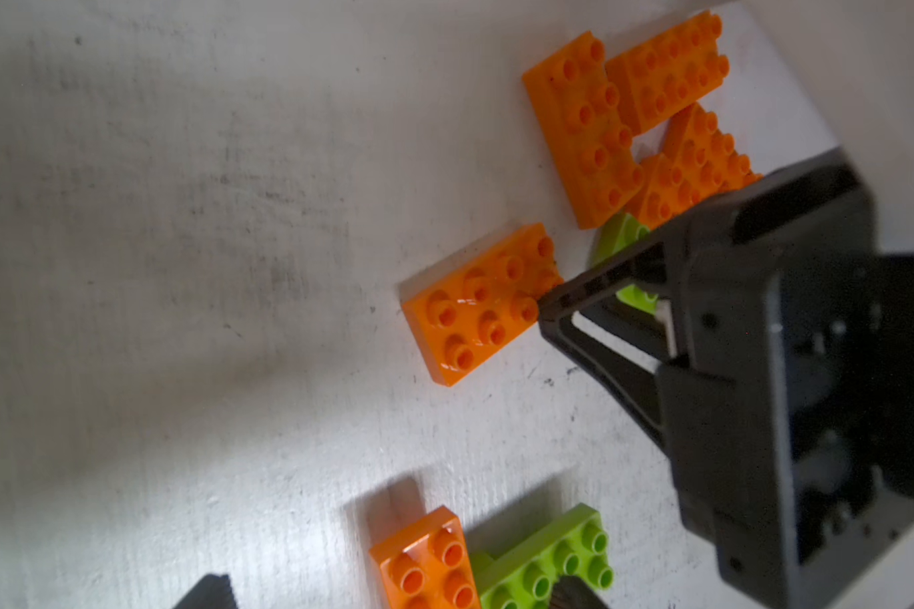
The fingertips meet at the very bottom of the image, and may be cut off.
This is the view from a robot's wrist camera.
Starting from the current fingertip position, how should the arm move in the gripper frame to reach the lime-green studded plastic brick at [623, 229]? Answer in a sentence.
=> Travel 9.8 cm right, 4.4 cm up and 12.6 cm forward.
